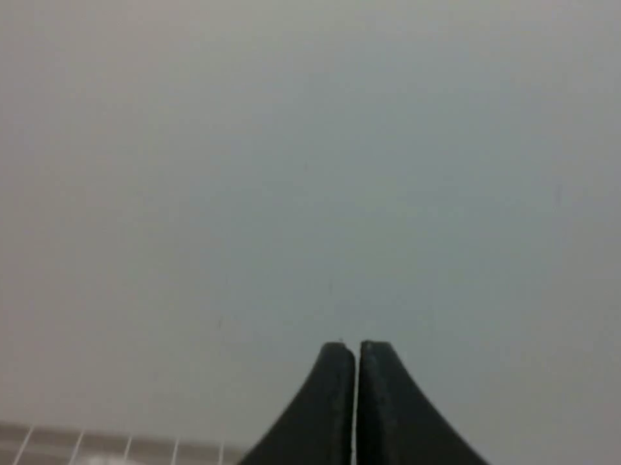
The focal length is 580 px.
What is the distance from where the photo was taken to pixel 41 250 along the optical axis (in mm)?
540

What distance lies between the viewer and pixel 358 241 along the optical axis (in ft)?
1.846

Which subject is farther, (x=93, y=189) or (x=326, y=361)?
(x=93, y=189)

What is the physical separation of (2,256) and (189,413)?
0.774 feet

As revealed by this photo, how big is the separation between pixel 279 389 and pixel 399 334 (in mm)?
139

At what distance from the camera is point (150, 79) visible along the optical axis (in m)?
0.496

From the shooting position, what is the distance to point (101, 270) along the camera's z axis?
0.551m

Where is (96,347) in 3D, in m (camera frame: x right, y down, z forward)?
(-0.206, 0.111, 0.581)

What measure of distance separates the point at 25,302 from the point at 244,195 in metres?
0.226

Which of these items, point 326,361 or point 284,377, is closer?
point 326,361

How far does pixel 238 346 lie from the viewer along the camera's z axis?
593 mm

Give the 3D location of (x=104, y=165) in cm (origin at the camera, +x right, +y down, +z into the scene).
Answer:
(-17.6, -5.8, 51.7)

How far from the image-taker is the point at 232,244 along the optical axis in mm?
551

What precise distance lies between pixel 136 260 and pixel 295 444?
1.630 ft

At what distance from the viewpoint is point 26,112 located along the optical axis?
0.499 meters

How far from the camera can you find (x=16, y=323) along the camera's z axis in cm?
56.7

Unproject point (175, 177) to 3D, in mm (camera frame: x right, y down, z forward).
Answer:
(-118, -48, 525)

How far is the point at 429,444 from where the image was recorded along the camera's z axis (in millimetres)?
77

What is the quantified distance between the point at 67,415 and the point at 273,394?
20.6 centimetres

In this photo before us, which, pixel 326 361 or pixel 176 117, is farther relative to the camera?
pixel 176 117

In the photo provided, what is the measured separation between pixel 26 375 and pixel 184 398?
15.0 centimetres
